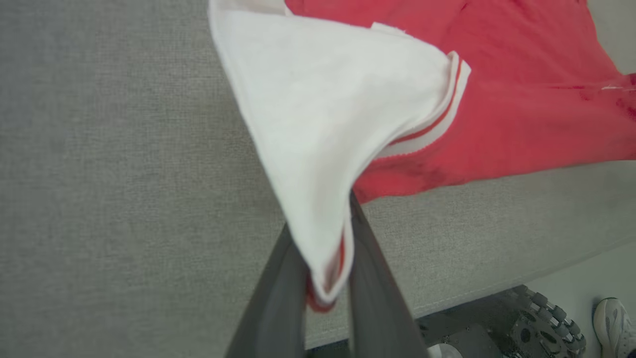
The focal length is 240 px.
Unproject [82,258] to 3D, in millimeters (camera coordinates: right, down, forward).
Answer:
(-136, 51, 134)

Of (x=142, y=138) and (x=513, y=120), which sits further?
(x=513, y=120)

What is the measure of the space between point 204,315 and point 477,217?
0.717 ft

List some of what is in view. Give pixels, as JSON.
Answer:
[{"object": "shoe", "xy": [614, 320]}]

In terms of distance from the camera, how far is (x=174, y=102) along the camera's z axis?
156 mm

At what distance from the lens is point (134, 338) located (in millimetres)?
136

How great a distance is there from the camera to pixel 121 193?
142mm

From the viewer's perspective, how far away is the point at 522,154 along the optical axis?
0.215 meters

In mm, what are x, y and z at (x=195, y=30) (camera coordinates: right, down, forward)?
(-85, -97, 166)

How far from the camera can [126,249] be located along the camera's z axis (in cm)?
14.0

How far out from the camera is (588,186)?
0.244 meters

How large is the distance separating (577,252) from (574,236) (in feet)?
0.058

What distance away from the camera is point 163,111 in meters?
0.153

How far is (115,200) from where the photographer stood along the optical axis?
14.1cm

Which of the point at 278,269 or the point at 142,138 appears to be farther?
the point at 142,138

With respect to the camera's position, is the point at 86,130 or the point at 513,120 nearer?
the point at 86,130

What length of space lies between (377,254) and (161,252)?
0.452 ft

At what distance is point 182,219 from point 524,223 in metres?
0.284
